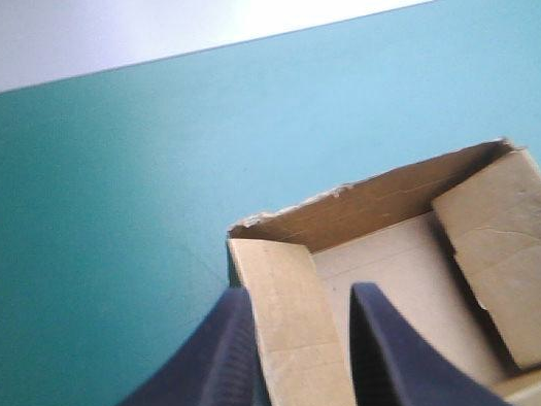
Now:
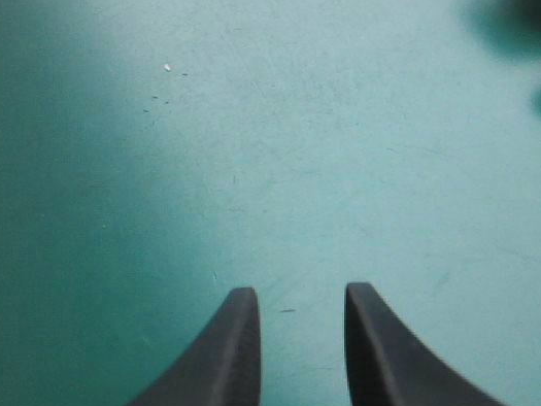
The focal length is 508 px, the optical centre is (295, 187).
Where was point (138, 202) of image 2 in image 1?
out of view
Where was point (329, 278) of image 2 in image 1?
out of view
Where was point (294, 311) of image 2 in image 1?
out of view
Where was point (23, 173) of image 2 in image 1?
out of view
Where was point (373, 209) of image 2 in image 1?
out of view
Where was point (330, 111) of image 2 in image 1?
out of view
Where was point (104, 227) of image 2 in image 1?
out of view
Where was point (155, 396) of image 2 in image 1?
on the gripper
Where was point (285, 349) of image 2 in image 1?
out of view
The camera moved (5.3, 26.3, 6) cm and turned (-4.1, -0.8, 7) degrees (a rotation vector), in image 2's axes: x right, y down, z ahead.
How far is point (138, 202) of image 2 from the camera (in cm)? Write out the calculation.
Match in image 1: out of view, so can't triangulate
Depth ≈ 34.6 cm
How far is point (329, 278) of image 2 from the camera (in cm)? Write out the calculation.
Match in image 1: out of view, so can't triangulate
Depth ≈ 32.1 cm
